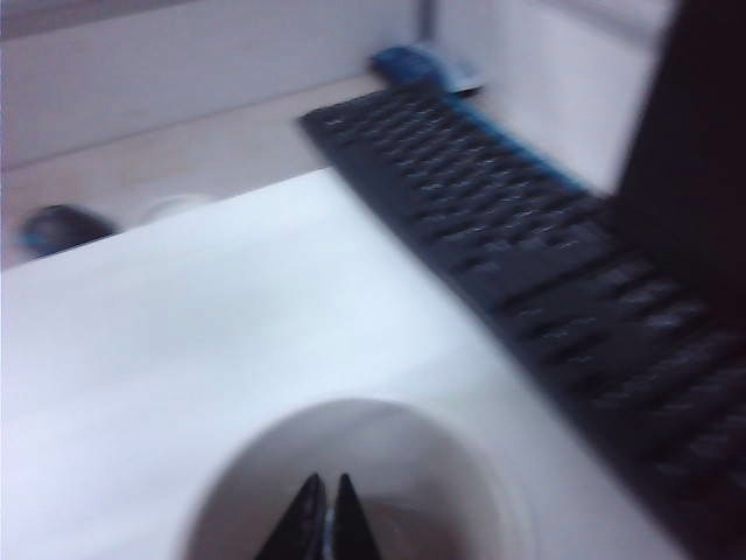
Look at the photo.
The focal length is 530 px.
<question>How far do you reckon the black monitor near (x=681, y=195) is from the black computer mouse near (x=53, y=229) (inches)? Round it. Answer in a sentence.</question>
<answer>The segment joining the black monitor near (x=681, y=195) and the black computer mouse near (x=53, y=229) has a length of 19 in.</answer>
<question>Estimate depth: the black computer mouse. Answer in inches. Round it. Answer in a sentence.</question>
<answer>Measured from the camera, the black computer mouse is 18 in away.</answer>
